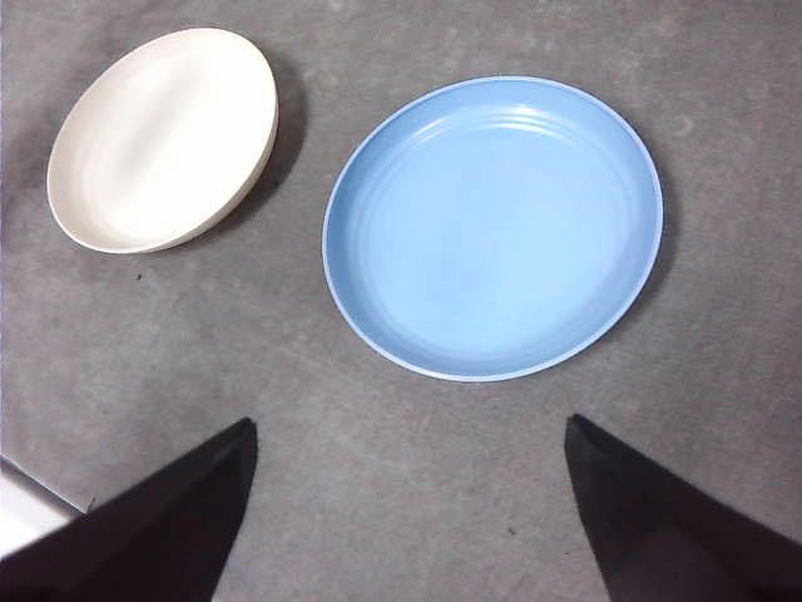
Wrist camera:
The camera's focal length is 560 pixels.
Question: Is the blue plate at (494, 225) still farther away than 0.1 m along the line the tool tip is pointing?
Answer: Yes

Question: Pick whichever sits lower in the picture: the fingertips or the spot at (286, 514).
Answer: The spot at (286, 514)

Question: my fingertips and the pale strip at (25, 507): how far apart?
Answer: ~37.6 cm

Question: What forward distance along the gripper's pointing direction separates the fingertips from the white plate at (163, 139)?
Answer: ~36.9 cm

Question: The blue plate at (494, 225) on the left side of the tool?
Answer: No

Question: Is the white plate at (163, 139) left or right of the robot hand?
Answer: Left

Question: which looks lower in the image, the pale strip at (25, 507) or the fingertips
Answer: The pale strip at (25, 507)

